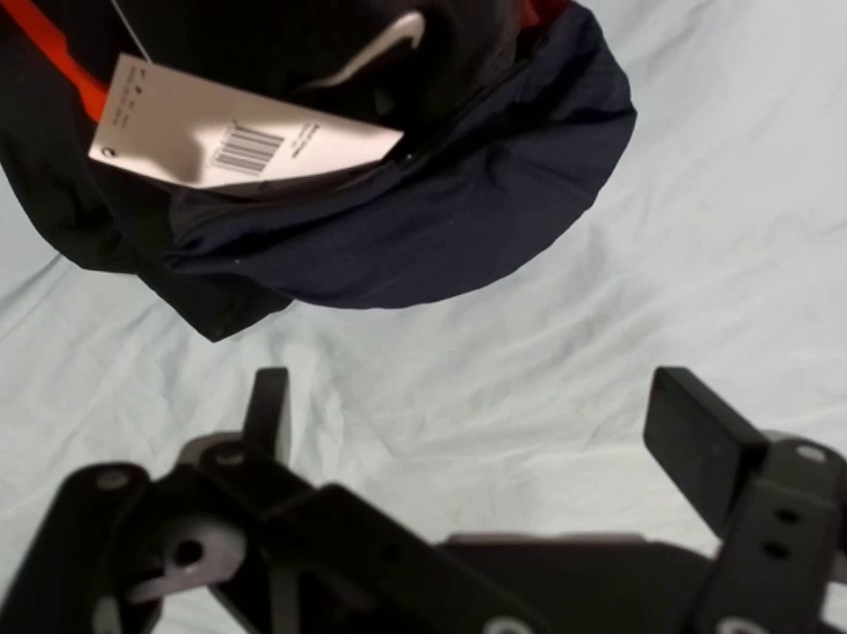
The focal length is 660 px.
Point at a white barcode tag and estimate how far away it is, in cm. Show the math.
Pixel: (197, 134)
Endpoints: (105, 106), (335, 171)
Size in the image = √((335 − 105)² + (171 − 106)²) = 239 px
Physical size ≈ 8.4 cm
Depth = focal length × physical size ÷ size in the image = 660 × 8.4 ÷ 239 = 23.2 cm
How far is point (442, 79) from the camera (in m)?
0.238
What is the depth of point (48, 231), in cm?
39.1
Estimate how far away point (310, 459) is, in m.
0.572
